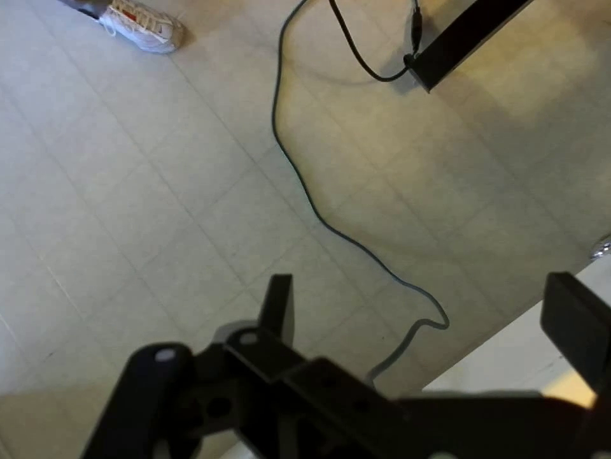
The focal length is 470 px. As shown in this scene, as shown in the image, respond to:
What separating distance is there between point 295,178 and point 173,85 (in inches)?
17.59

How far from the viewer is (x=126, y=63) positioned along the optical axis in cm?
136.9

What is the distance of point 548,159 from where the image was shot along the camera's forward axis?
1.026 m

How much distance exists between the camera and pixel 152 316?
52.76 inches

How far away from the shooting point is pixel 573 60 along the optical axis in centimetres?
101.3

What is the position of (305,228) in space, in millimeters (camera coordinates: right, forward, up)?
(2, 1200, 2)

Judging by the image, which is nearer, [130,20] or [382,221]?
[382,221]

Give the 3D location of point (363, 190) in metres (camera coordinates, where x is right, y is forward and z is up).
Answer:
(0.144, 1.156, 0.098)

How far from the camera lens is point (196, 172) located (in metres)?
1.301

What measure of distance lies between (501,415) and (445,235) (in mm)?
1046

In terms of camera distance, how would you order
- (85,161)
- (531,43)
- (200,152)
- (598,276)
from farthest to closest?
(85,161)
(200,152)
(531,43)
(598,276)

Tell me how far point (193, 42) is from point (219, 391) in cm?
134.1

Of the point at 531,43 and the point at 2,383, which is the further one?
the point at 2,383

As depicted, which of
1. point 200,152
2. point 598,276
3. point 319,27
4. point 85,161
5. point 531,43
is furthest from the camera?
point 85,161

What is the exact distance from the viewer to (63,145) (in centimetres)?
143.5

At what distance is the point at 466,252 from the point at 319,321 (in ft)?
1.316

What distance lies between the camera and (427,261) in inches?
43.41

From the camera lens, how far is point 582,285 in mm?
137

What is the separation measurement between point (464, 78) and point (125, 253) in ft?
3.362

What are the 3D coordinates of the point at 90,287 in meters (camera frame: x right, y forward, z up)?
(-0.627, 1.407, -0.169)

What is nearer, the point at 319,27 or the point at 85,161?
the point at 319,27

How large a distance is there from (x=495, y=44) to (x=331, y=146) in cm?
45.2

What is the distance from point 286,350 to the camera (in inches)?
4.39
